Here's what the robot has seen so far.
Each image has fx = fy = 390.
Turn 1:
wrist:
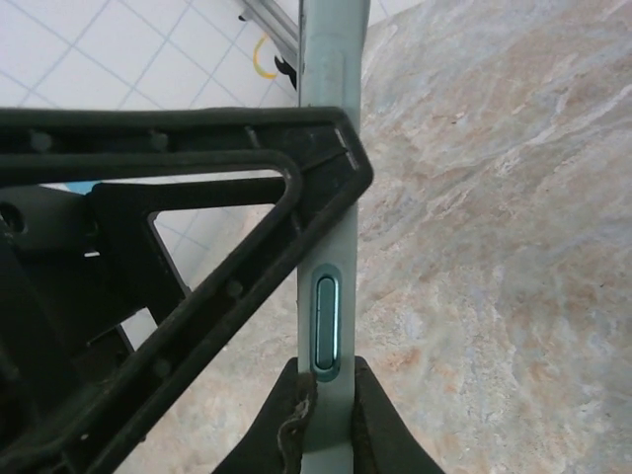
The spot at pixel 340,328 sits 7.5 cm from the camera.
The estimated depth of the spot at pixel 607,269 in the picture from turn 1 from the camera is 20.4 cm.
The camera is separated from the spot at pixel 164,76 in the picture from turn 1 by 58.2 cm.
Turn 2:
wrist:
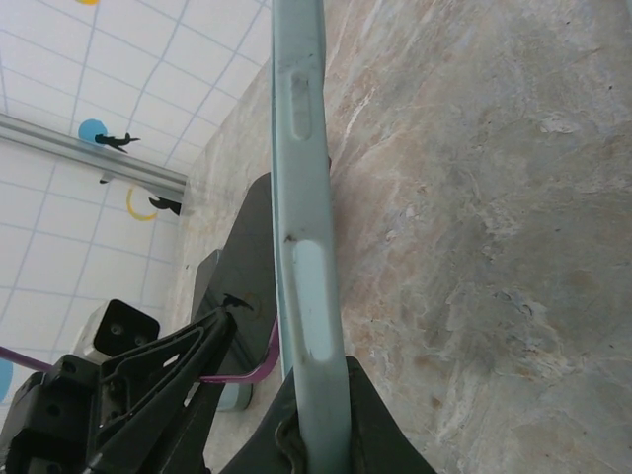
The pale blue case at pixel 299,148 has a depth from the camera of 7.2 cm.
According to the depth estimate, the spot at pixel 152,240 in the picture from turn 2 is 70.3 cm from the camera.
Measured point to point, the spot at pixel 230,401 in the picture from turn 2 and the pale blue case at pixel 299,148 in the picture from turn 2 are 27.4 cm apart.
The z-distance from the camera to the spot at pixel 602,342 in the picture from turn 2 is 11.3 cm.
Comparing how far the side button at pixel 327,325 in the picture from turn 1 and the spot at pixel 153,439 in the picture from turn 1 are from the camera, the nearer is the side button at pixel 327,325 in the picture from turn 1.
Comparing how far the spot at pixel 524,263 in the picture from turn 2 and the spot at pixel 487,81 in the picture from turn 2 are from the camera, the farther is the spot at pixel 487,81 in the picture from turn 2.
